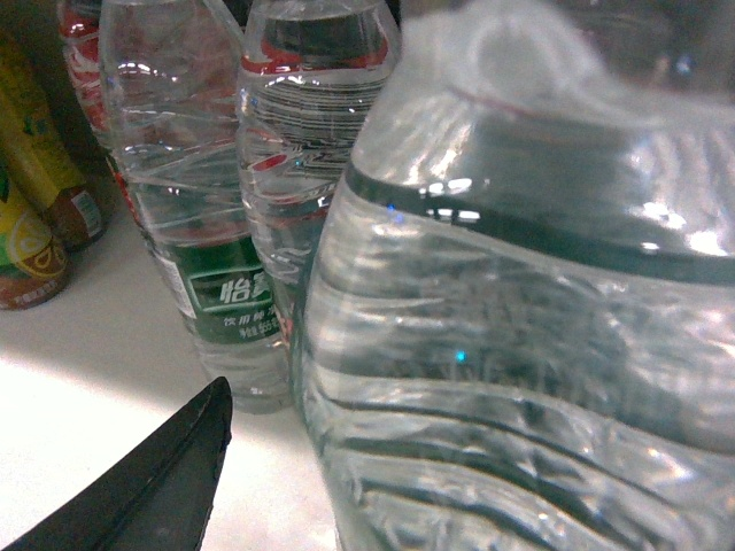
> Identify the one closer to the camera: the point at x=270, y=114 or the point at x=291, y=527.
the point at x=270, y=114
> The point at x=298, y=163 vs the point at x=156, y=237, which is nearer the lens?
Going with the point at x=298, y=163.
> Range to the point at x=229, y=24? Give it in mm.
Roughly 147mm from the viewpoint.
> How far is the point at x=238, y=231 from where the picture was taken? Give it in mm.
I'd say 172mm.
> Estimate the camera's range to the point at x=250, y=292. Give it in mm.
It's roughly 190mm from the lens.
